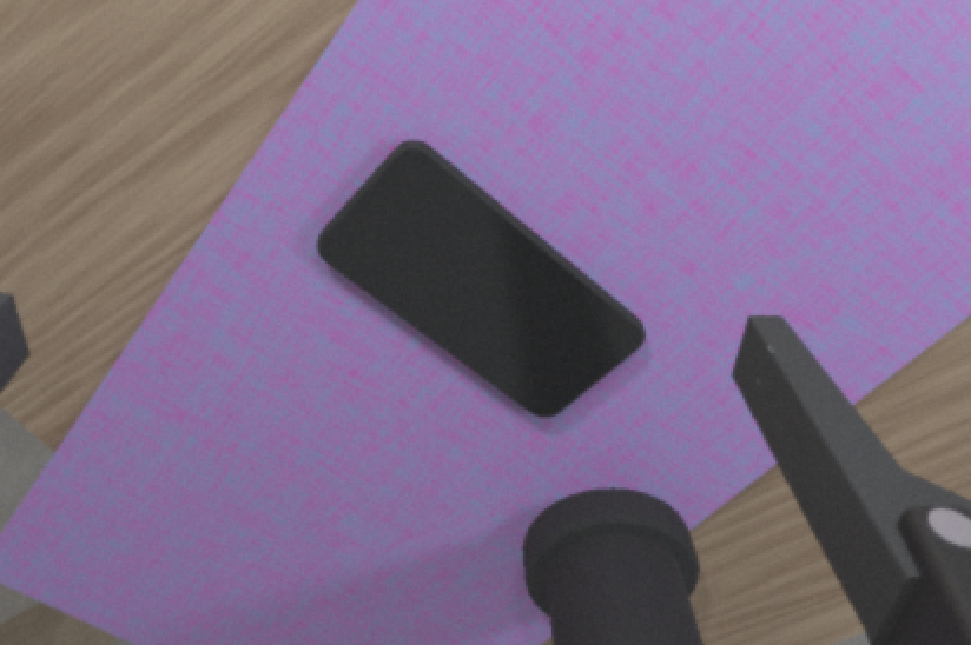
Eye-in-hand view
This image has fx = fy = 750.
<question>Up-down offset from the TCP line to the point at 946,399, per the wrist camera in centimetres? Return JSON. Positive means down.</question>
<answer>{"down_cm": 18}</answer>
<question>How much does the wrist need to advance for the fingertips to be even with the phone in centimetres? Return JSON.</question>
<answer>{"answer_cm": 18}</answer>
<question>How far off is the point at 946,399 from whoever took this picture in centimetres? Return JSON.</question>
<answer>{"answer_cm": 36}</answer>
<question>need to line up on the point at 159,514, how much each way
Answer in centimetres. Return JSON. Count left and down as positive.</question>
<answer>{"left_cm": 14, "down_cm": 26}</answer>
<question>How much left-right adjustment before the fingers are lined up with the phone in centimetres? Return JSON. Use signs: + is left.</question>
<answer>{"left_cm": -3}</answer>
